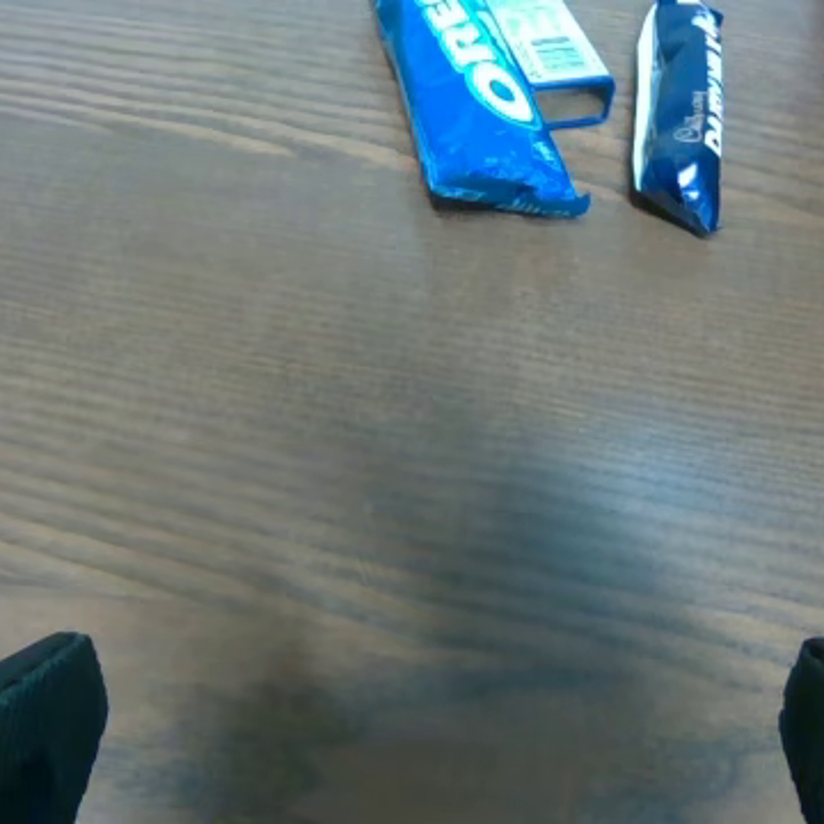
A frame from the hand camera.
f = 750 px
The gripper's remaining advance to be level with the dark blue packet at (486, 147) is 0.196 m.
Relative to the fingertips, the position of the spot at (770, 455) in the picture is higher.
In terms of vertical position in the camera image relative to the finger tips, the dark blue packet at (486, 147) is further up.
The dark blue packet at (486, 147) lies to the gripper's right.
